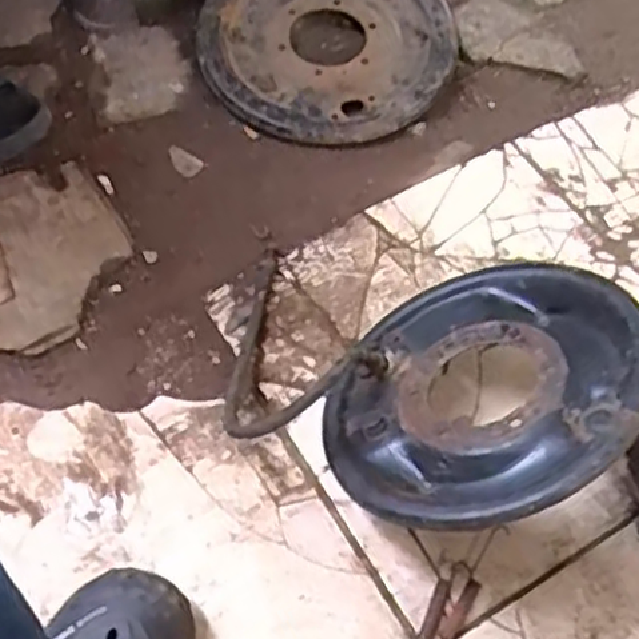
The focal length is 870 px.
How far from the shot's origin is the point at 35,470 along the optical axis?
76.6 cm

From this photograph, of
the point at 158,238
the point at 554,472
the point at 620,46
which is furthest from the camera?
the point at 620,46

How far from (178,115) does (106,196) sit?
0.450 ft

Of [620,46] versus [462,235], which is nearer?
[462,235]

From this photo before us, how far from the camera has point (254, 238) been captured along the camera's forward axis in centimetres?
90.1

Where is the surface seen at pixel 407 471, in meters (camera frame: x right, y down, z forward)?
(0.070, 0.120, 0.697)

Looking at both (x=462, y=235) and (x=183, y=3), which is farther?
(x=183, y=3)

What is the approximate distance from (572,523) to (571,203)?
358mm

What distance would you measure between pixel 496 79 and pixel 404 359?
0.42m

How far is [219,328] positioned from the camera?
85.5 cm

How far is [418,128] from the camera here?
3.201 ft

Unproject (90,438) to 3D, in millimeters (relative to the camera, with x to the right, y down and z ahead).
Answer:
(-205, 106, 781)

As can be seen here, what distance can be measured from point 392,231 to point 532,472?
14.10 inches

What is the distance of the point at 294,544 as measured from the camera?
736 millimetres

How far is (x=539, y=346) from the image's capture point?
2.333ft

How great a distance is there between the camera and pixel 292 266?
0.89 m

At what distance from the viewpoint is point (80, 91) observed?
3.262ft

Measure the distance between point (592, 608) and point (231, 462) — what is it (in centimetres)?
32.3

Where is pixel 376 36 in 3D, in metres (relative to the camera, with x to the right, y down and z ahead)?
(0.068, -0.335, 1.025)

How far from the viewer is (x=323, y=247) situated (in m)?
0.90

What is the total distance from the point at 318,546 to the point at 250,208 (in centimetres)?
37.2

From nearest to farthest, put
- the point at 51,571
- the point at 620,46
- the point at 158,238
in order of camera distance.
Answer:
1. the point at 51,571
2. the point at 158,238
3. the point at 620,46

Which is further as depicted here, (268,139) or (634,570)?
(268,139)
